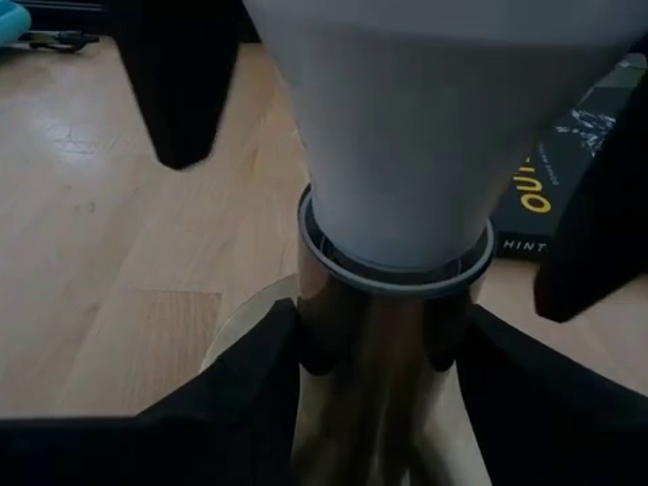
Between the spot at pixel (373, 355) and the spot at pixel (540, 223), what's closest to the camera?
spot at pixel (373, 355)
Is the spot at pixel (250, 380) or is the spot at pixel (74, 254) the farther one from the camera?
spot at pixel (74, 254)
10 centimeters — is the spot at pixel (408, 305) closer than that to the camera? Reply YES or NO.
YES.
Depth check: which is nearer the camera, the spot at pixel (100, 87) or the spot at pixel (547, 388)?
spot at pixel (547, 388)
